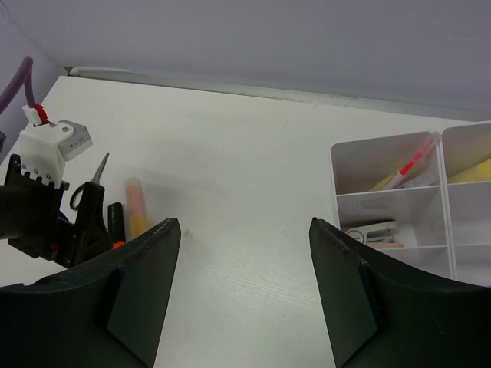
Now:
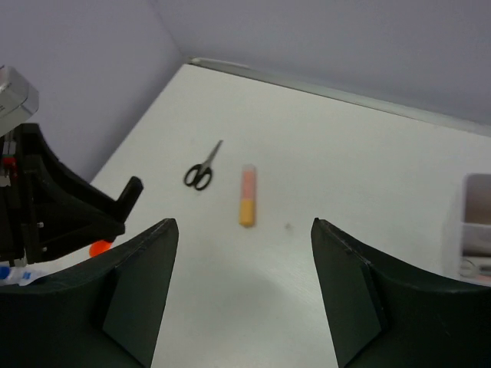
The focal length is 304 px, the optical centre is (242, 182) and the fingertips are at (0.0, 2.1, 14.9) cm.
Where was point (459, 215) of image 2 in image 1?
[334, 188]
